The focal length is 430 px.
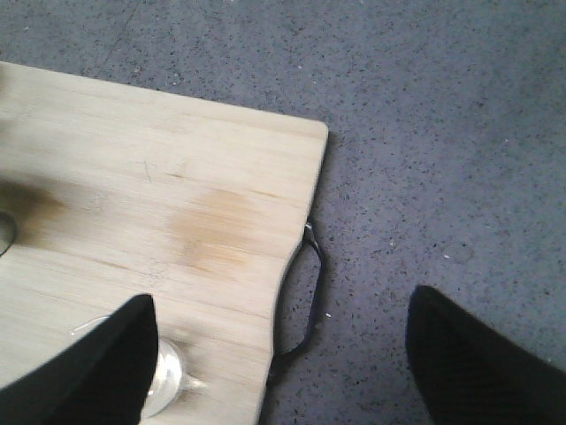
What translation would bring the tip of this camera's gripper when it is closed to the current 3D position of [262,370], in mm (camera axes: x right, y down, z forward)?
(-15, 69, 144)

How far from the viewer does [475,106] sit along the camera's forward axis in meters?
0.365

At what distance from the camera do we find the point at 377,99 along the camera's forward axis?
37.2 cm

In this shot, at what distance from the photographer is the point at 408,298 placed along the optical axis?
296 millimetres

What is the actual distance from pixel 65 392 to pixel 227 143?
0.275 metres

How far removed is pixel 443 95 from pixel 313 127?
0.399 feet

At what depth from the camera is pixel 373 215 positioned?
32.4 centimetres

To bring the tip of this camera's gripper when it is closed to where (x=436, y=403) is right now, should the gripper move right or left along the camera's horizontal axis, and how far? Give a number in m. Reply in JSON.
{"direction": "right", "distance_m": 0.034}

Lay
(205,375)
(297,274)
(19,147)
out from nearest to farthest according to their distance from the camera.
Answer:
(205,375), (297,274), (19,147)

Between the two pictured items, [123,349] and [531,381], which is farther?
[123,349]

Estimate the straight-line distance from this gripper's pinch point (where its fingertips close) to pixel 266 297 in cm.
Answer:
16.7

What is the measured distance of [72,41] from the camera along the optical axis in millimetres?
414

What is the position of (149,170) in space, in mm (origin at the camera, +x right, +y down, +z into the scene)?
(-104, -25, 328)

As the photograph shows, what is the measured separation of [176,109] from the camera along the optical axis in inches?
13.84

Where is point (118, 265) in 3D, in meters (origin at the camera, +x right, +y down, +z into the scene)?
(-0.113, 0.042, 0.295)

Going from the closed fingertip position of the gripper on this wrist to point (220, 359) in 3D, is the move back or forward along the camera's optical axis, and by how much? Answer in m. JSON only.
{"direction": "forward", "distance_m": 0.148}

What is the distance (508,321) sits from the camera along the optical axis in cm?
28.7

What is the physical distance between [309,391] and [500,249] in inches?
6.52

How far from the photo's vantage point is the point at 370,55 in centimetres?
39.4

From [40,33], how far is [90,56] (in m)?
0.064

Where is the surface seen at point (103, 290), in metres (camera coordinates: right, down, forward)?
(-0.121, 0.058, 0.287)

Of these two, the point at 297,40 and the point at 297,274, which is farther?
the point at 297,40

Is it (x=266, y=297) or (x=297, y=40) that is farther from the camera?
(x=297, y=40)

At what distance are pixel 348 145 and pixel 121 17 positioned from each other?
0.261 meters

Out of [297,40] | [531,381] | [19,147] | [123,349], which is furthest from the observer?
[297,40]

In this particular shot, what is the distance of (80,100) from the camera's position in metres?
0.359

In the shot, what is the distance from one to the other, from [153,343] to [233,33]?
360 mm
